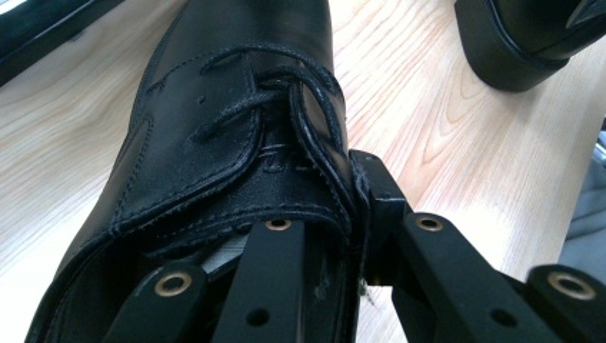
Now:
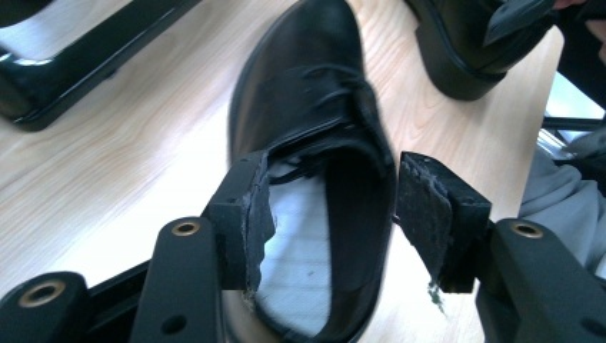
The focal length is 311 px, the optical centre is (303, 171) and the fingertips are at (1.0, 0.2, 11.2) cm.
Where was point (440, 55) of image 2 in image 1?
[486, 32]
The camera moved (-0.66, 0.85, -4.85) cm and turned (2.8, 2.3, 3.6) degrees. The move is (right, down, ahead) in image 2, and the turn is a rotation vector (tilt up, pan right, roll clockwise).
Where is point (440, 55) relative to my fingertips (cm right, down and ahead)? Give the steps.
Same point in image 1: (486, 32)
Lens distortion: small
Corrected for the turn = (486, 32) rotated by (-2.8, -2.3, -3.6) degrees = (458, 42)
Shift in x = 458 − 440 = 18 px
Pixels from centre = 458 − 303 = 155 px
Depth = (focal length × move right − pixels from centre × move ahead) / shift = (311 × (-0.66) − 155 × (-4.85)) / 18 = (-205.26 − (-751.75)) / 18 = 546.49 / 18 = 30.4 cm
Right of the camera ≈ 13.6 cm
Down from the camera ≈ -11.5 cm
Offset = (right, down, depth) − fingertips = (13.6, -11.5, 30.4) − (1.0, 0.2, 11.2) = (12.6, -11.7, 19.2) cm
Between the fingers? no
